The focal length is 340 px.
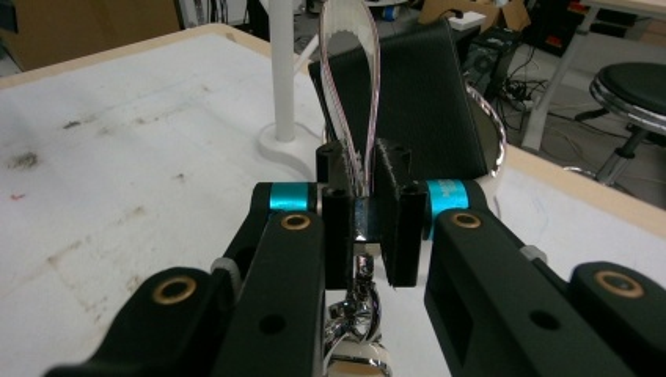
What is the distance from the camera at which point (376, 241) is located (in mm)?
103

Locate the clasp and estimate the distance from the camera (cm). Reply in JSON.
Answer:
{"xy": [357, 313], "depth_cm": 11.8}

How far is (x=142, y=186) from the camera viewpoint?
320mm

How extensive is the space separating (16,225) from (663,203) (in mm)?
1801

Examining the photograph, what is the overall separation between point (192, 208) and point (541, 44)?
9.165 ft

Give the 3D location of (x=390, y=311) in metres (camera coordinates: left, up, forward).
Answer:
(-0.041, -0.088, 0.242)

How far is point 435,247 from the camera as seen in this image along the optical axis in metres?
0.076

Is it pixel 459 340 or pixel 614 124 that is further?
pixel 614 124

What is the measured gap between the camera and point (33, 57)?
5.268 ft

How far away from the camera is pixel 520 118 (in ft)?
5.439

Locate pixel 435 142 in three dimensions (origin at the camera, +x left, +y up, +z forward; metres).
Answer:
(-0.069, 0.031, 0.228)

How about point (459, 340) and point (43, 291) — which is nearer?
point (459, 340)

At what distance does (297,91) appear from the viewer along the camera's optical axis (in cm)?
46.5

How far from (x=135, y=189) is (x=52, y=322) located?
0.128 metres

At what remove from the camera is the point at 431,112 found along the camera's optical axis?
22.5 centimetres

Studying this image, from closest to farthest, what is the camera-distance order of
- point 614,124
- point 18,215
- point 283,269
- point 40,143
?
1. point 283,269
2. point 18,215
3. point 40,143
4. point 614,124

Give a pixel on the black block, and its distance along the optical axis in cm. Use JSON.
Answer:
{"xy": [424, 101], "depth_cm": 22.5}

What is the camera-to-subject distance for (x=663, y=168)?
56.47 inches

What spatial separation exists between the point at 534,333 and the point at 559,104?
2.154m
